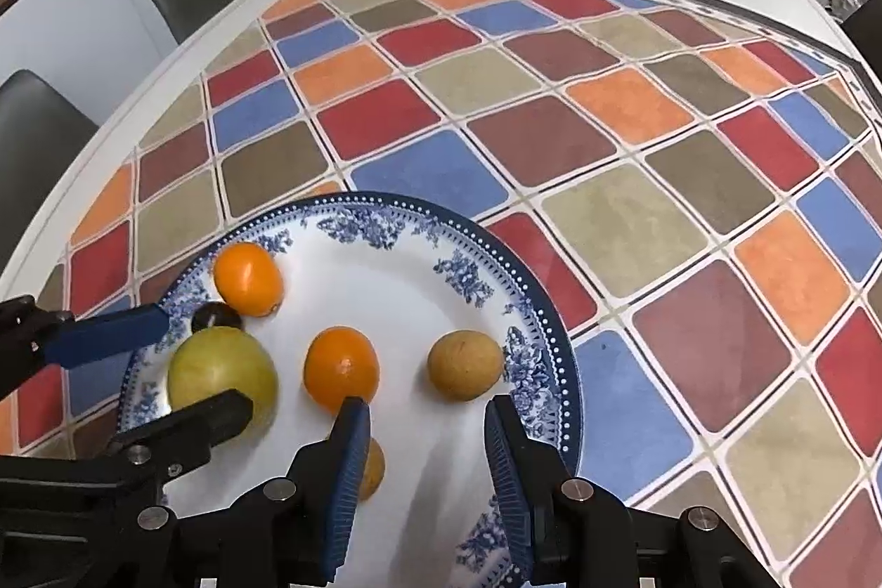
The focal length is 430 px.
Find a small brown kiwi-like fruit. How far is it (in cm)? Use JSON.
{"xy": [464, 361], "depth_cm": 15.7}
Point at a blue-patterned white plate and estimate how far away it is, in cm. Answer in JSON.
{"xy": [398, 269], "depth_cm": 20.2}
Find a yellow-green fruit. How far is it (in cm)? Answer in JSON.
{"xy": [218, 358], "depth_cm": 14.7}
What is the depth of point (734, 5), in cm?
32.5
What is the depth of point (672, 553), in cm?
6.2
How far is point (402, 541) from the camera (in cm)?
14.7
